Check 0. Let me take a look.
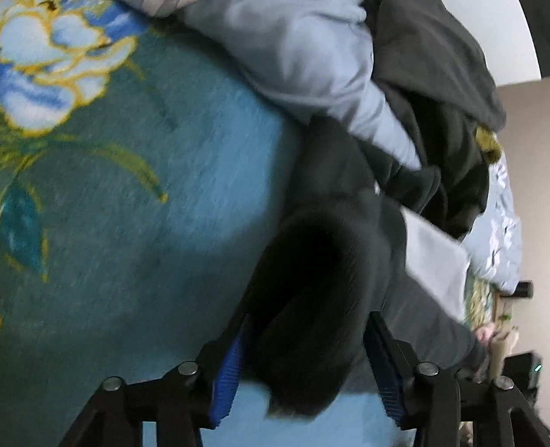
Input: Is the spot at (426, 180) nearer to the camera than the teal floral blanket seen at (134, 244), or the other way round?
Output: The teal floral blanket seen at (134, 244)
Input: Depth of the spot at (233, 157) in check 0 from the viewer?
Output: Roughly 19.6 cm
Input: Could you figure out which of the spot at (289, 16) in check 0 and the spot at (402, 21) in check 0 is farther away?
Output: The spot at (402, 21) in check 0
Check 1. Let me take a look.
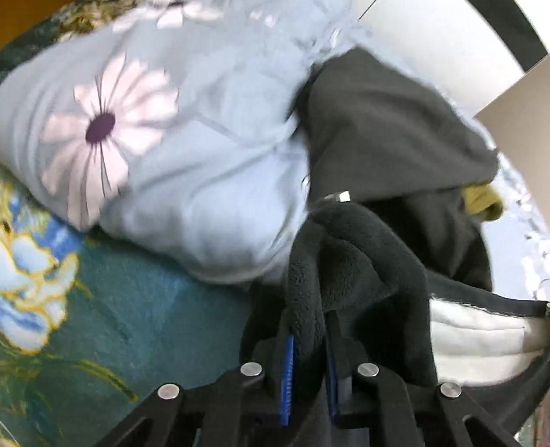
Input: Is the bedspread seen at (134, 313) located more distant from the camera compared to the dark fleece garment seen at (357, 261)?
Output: Yes
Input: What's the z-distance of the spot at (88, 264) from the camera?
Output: Roughly 19.8 cm
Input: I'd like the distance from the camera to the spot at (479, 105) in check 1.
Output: Roughly 125.8 cm
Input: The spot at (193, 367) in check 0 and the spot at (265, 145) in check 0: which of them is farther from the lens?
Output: The spot at (265, 145) in check 0
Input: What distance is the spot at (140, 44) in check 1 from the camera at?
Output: Roughly 24.2 cm
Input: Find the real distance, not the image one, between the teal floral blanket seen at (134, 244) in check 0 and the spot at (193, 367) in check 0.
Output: Roughly 9.9 cm
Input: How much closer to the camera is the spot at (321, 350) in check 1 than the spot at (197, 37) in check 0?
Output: 8.7 cm
